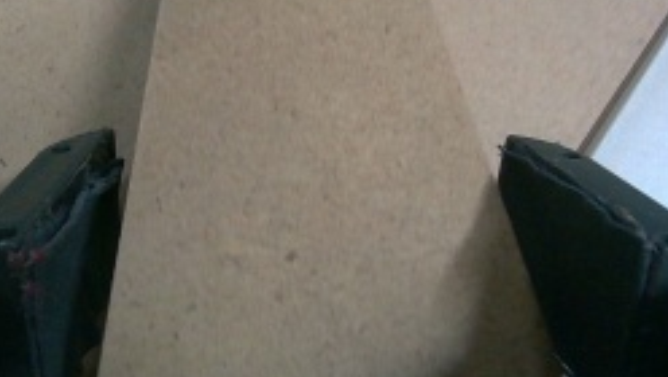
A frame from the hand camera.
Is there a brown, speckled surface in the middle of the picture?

Yes, a brown, speckled surface fills the middle of the picture.

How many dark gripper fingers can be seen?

Two gripper fingers.

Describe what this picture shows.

Two dark, worn gripper fingers sit on either side of a flat brown board-like piece with a speckled surface, with more brown material behind it and a pale surface at the right edge.

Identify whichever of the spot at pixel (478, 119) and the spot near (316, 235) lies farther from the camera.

The spot at pixel (478, 119) is further.

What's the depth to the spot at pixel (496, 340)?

I'd say 8.2 cm.

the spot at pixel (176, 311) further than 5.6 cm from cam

Yes

